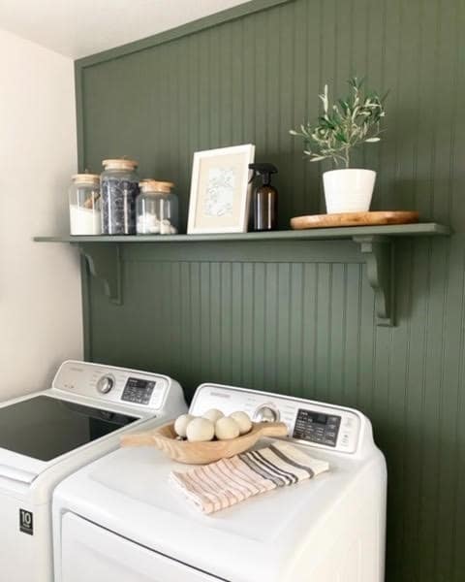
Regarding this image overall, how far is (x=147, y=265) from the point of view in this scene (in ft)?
6.46

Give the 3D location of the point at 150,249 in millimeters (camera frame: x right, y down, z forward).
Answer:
(-333, -168, 1949)

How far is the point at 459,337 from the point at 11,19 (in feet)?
6.11

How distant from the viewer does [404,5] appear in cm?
137

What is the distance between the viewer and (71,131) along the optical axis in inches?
82.6

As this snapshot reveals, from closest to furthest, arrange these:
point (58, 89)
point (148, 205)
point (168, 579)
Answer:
1. point (168, 579)
2. point (148, 205)
3. point (58, 89)

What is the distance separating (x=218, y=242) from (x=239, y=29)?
29.2 inches

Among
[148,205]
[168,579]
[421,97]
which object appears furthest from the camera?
[148,205]

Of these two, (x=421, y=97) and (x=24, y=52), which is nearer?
(x=421, y=97)

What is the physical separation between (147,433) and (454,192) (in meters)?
1.09

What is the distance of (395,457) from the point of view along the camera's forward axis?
148 cm

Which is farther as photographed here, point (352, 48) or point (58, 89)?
point (58, 89)

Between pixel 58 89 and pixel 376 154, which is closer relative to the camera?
pixel 376 154

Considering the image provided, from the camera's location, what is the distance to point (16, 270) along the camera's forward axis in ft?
6.27

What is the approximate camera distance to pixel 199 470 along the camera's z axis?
1204mm

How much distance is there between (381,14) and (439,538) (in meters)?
1.55

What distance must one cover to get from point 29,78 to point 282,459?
1.73 m

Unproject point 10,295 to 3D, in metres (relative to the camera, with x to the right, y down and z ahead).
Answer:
(-0.88, 0.02, 1.90)

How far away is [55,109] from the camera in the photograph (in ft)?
6.66

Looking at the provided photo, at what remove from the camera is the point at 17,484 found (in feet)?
4.20

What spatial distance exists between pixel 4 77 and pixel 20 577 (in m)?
1.70

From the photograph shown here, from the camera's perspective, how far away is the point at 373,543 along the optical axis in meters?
1.27

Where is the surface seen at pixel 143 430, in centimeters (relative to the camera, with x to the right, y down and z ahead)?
(-29, 45, 154)
